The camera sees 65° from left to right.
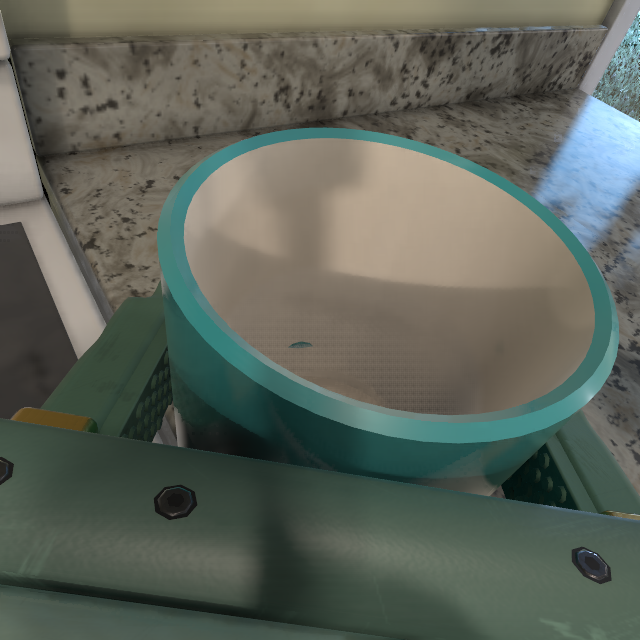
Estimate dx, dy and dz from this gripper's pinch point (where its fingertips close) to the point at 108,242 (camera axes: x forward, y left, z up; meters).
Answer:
(0.264, 0.182, 0.062)

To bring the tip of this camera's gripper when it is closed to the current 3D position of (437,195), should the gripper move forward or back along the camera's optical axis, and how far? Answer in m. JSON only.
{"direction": "back", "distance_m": 0.034}

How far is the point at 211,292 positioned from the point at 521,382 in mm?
71

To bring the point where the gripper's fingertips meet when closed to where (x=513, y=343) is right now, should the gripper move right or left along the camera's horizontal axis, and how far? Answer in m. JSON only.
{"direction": "right", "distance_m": 0.037}

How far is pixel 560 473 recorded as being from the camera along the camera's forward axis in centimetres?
9.5

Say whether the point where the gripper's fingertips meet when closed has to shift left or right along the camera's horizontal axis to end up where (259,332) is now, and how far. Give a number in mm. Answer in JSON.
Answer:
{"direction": "left", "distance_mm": 24}

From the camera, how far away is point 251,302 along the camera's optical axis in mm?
136

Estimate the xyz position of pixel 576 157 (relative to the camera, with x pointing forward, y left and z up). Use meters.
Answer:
(0.701, -0.358, 0.227)

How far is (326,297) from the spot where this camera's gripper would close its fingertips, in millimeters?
8

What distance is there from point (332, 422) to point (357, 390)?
0.369 ft

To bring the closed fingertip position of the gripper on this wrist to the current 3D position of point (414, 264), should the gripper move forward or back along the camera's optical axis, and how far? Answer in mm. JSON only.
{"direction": "back", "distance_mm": 19}

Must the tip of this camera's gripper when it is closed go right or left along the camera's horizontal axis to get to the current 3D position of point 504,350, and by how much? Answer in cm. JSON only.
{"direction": "right", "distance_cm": 3.6}

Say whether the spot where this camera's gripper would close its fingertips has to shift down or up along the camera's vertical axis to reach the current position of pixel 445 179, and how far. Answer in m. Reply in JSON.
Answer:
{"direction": "up", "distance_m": 0.030}

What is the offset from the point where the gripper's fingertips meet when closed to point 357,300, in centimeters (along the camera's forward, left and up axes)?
(-0.5, -0.5, 0.3)

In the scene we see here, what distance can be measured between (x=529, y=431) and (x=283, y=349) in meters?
0.103

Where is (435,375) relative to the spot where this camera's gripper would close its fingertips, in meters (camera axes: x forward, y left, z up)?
(-0.008, -0.027, -0.018)

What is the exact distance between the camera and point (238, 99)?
0.549 m

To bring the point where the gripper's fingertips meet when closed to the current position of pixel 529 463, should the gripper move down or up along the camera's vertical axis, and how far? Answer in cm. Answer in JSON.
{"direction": "down", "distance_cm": 3.3}

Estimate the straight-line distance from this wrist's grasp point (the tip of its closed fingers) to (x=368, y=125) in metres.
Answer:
0.562

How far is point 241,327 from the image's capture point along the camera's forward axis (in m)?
0.139
